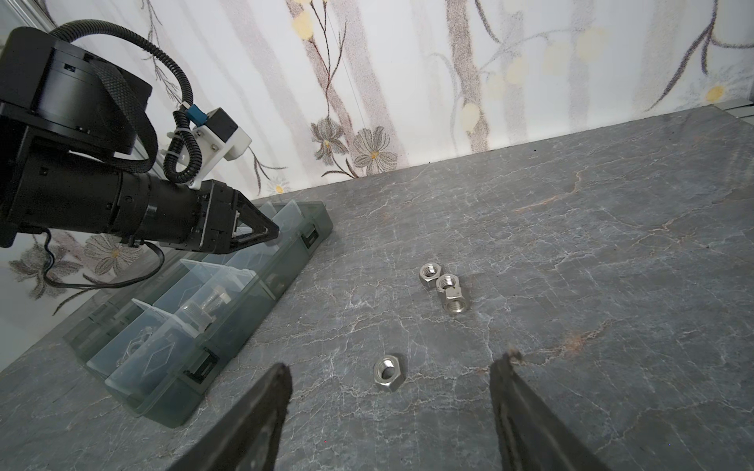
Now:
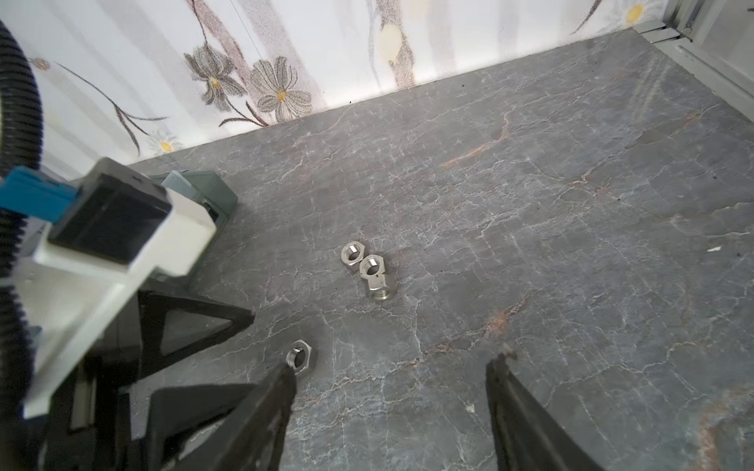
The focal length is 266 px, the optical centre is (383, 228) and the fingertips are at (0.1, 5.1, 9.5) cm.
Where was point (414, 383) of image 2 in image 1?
[485, 387]
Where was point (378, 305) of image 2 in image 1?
[452, 317]
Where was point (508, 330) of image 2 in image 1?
[586, 352]
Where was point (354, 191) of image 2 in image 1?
[431, 226]
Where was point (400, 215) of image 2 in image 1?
[474, 247]
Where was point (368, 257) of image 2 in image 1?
[445, 275]
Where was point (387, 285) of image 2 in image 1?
[463, 297]
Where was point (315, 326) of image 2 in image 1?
[392, 328]
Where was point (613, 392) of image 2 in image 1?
[714, 427]
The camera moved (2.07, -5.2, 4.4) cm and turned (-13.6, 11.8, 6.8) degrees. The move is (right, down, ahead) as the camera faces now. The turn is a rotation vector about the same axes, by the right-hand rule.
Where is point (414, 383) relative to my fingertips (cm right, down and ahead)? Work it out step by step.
In image 1: (485, 387)
Lens distortion: small
Corrected for the turn = (485, 387) rotated by (13.6, -11.8, -6.8) degrees = (431, 297)
Shift in y = 297 - 383 = -86 px
Pixels from centre = 297 - 228 = 69 px
Depth = (focal length * move down - pixels from centre * move ahead) / shift = (266 * (-5.2) - 69 * 4.4) / (-86) = (-1383.2 - 303.6) / (-86) = -1686.8 / (-86) = 19.6 cm
Right of the camera: about 2.3 cm
Down from the camera: about 10.7 cm
Offset = (right, down, depth) - fingertips = (2.3, 10.7, 19.6) - (0.1, 5.1, 9.5) = (2.2, 5.6, 10.1) cm
Would closing now pinch that exact spot? no
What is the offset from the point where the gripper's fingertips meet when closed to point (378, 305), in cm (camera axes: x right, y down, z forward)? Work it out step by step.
In image 1: (452, 317)
Lens distortion: small
Corrected for the turn = (452, 317) rotated by (13.6, -11.8, -6.8) degrees = (399, 244)
Shift in y = 244 - 305 = -61 px
Pixels from centre = 244 - 228 = 16 px
Depth = (focal length * move down - pixels from centre * move ahead) / shift = (266 * (-5.2) - 16 * 4.4) / (-61) = (-1383.2 - 70.4) / (-61) = -1453.6 / (-61) = 23.8 cm
Right of the camera: about -0.4 cm
Down from the camera: about 6.4 cm
Offset = (right, down, depth) - fingertips = (-0.4, 6.4, 23.8) - (0.1, 5.1, 9.5) = (-0.5, 1.3, 14.3) cm
Would closing now pinch that exact spot? no
